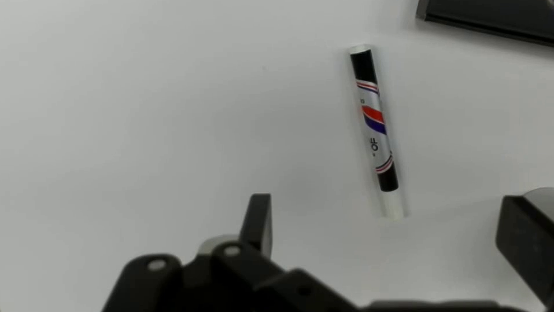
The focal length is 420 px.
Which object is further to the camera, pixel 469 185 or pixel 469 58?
pixel 469 185

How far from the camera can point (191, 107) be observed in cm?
35.1

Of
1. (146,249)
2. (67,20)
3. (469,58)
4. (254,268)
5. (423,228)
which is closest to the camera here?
(254,268)

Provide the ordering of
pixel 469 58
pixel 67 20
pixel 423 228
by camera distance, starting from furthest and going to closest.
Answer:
pixel 423 228 → pixel 67 20 → pixel 469 58

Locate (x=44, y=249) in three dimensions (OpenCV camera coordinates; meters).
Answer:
(-0.217, 0.088, 0.415)

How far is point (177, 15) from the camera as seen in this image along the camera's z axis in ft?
1.08

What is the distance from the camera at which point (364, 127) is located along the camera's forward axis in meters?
0.34

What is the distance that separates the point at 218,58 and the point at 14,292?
12.45 inches

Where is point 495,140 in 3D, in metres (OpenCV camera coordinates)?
(0.177, -0.013, 0.333)

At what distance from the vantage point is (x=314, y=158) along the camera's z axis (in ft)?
1.16

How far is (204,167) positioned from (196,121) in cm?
4.0

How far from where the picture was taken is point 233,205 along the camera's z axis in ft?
1.24

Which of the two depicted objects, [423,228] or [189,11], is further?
[423,228]

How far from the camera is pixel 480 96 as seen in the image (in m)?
0.32

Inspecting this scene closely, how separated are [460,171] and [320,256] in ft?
0.47

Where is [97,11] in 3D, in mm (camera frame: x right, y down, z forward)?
(-136, -109, 334)

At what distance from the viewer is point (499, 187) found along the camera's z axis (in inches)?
13.61

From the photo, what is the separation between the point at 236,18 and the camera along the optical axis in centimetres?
32.4

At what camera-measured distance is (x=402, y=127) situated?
0.34m

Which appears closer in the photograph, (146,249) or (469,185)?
(469,185)

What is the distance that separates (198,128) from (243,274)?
0.26 meters

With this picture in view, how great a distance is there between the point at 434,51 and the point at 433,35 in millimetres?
12

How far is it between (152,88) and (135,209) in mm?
112
